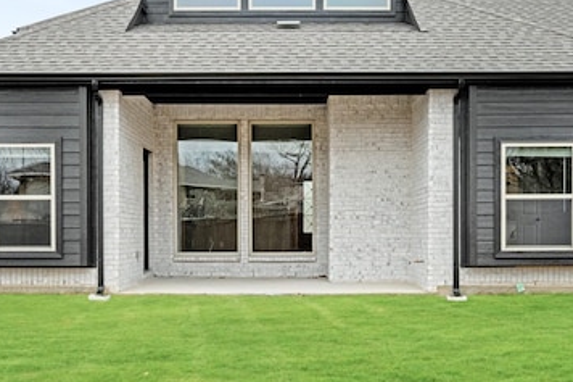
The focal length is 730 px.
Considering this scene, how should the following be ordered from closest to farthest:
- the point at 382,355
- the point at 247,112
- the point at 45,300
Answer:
the point at 382,355 < the point at 45,300 < the point at 247,112

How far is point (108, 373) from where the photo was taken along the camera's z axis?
586 centimetres

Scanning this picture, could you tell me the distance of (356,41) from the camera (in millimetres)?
11849

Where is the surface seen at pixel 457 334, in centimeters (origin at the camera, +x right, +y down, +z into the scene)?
(175, 145, 753)

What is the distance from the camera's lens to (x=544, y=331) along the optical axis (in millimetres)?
7723

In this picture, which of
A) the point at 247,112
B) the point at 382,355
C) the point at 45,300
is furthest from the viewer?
the point at 247,112

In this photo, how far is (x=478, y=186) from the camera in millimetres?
10591

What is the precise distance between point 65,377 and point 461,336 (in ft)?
12.7

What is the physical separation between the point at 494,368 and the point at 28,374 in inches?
146

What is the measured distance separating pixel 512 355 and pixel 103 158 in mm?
6686

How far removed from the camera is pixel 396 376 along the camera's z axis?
567 cm

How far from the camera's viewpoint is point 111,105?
1088cm

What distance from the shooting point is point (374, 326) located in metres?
8.03

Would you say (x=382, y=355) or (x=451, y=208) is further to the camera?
(x=451, y=208)

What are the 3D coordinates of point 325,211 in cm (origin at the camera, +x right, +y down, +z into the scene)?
(71, 37, 1323)

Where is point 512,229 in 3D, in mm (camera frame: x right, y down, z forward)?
(3276, 554, 10631)

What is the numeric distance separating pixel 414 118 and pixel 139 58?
4.59 meters

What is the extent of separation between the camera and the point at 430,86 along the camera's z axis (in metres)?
10.7

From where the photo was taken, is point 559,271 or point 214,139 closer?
point 559,271

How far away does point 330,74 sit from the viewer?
1066 centimetres

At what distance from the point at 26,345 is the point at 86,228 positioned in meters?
3.79

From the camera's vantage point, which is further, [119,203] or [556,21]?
[556,21]

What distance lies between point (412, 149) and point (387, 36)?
6.31 feet
